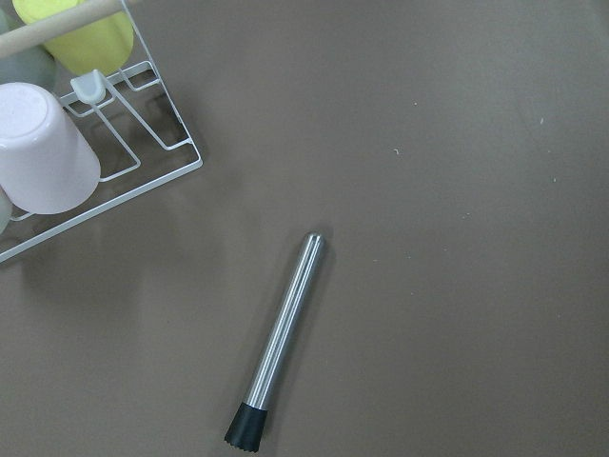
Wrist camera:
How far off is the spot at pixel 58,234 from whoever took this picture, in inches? 17.3 in
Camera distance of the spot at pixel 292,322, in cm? 41.9 cm
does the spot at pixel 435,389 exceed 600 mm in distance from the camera no
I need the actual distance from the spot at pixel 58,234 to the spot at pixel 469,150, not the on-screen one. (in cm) 44.1 cm
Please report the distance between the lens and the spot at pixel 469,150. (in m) 0.492 m
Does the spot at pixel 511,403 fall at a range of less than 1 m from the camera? yes
